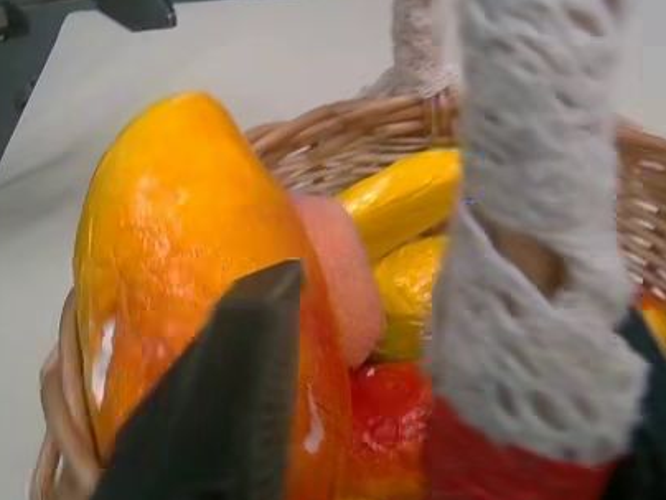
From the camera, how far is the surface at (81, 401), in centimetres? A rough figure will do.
13
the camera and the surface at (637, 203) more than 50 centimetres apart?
no
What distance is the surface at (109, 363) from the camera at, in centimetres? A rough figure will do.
13
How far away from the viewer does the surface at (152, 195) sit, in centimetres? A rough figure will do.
13
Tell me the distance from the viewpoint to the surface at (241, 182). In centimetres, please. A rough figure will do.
13
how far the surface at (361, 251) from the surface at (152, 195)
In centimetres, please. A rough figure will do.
7
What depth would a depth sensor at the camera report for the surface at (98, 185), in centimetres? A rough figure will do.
14
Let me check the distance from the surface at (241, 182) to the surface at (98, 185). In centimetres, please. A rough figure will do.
3
